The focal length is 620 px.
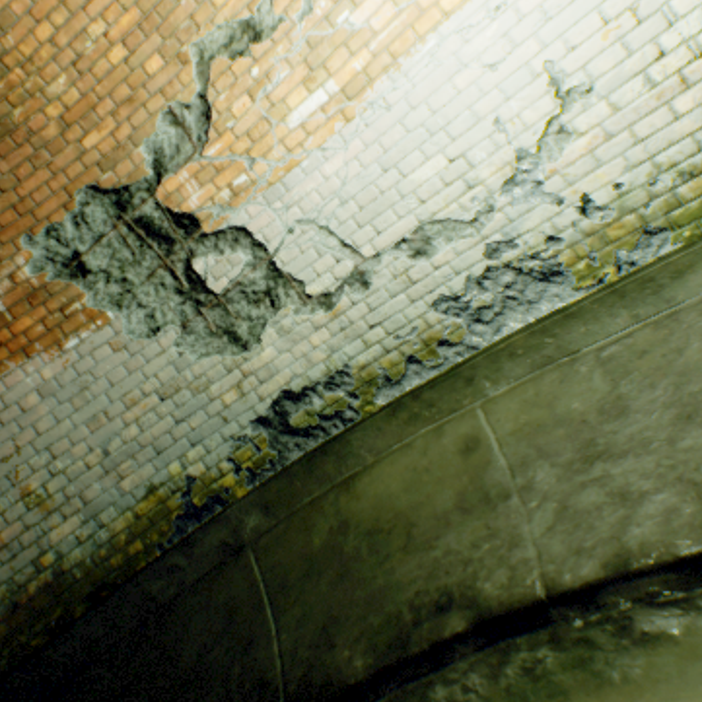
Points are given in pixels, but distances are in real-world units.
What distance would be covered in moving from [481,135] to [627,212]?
84 cm

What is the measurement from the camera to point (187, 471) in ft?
13.7

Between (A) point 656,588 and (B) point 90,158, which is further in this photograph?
(B) point 90,158

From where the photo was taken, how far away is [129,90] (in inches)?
146

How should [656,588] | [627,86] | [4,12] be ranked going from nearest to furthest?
1. [656,588]
2. [627,86]
3. [4,12]

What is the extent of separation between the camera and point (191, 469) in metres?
4.18

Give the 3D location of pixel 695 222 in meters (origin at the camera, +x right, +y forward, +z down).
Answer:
(1.64, 3.26, -0.64)

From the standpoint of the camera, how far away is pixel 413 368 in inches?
158

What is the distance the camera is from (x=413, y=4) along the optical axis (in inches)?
129

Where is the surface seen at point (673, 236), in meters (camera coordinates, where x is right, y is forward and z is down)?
(1.57, 3.32, -0.59)

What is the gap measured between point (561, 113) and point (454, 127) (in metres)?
0.54

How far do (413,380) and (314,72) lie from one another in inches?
77.9

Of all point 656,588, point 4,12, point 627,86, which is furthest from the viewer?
point 4,12

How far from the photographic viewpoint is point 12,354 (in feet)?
12.8

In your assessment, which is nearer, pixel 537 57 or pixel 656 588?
pixel 656 588

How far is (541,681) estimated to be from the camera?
7.79 ft

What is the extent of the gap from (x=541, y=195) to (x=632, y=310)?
29.5 inches

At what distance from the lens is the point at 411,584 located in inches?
124

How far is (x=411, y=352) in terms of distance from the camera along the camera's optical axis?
3995mm

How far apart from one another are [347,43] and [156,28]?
1195mm

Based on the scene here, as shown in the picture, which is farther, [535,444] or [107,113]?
[107,113]

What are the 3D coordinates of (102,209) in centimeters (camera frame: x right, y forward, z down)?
(-168, 394, -96)

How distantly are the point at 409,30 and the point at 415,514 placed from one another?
264 centimetres
